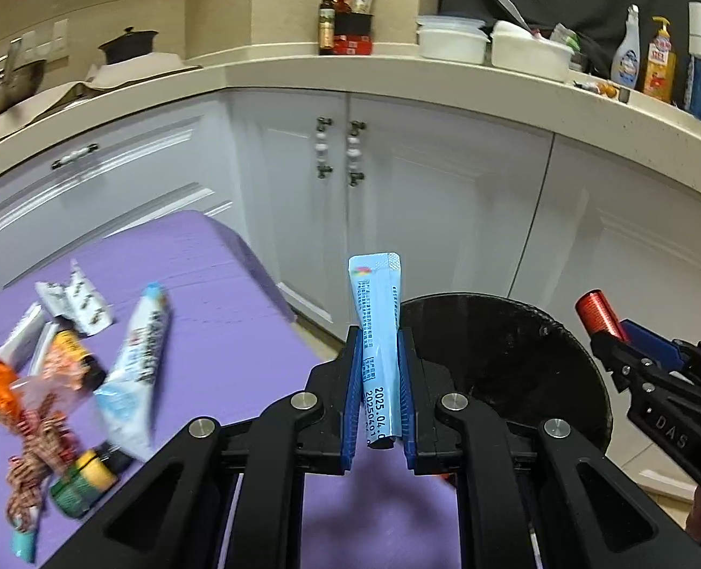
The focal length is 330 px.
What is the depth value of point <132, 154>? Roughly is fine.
60 cm

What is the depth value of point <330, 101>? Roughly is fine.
53 cm

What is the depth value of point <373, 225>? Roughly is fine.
63 cm

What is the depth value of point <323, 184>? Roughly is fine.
65 cm

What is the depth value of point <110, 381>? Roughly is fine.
16 cm

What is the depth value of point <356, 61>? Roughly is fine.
43 cm

